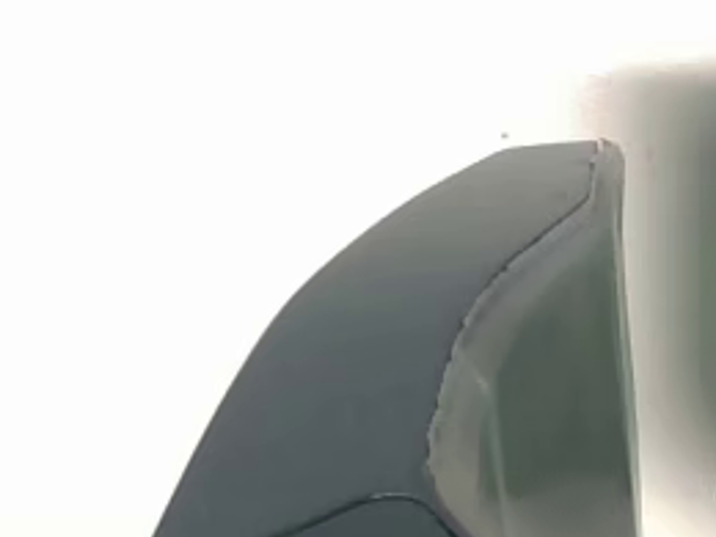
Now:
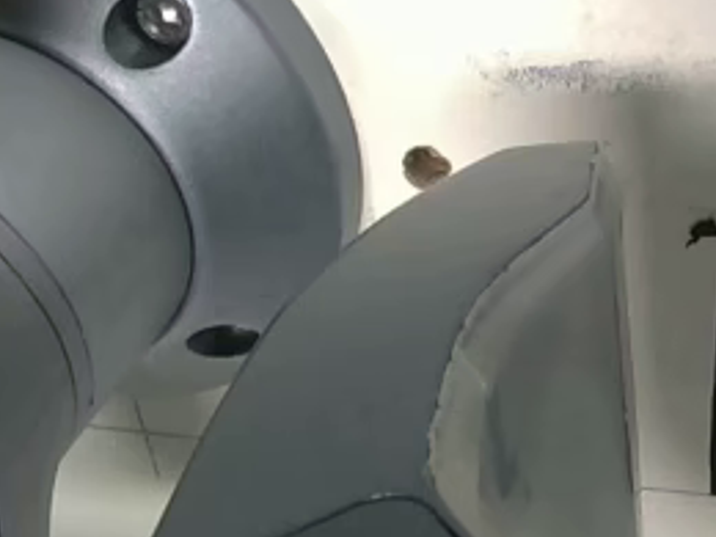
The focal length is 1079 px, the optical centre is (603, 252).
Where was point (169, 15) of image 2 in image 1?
out of view
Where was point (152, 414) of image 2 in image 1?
out of view
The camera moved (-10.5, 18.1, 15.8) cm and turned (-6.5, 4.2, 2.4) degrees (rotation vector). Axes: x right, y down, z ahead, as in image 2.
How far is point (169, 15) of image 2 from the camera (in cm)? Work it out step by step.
Same point in image 1: out of view, so can't triangulate
Depth by eye ≈ 16.6 cm
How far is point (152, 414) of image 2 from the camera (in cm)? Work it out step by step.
Same point in image 1: out of view, so can't triangulate
Depth by eye ≈ 23.5 cm
